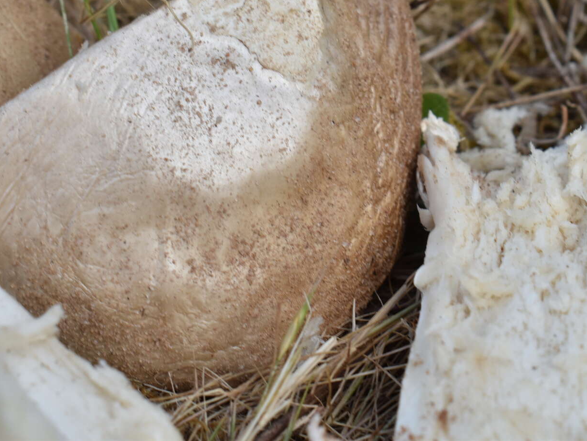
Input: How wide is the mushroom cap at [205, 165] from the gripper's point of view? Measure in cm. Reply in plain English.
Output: The mushroom cap at [205, 165] is roughly 8.5cm across.
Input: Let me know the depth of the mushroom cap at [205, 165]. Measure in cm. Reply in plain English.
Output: The mushroom cap at [205, 165] sits 17.7cm from the camera.
